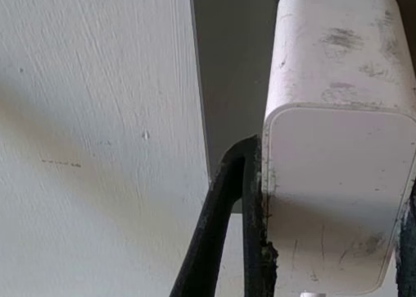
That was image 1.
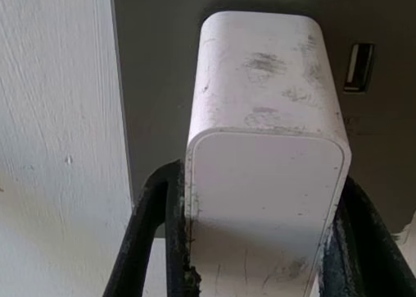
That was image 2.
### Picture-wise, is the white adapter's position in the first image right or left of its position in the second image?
right

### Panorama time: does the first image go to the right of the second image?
no

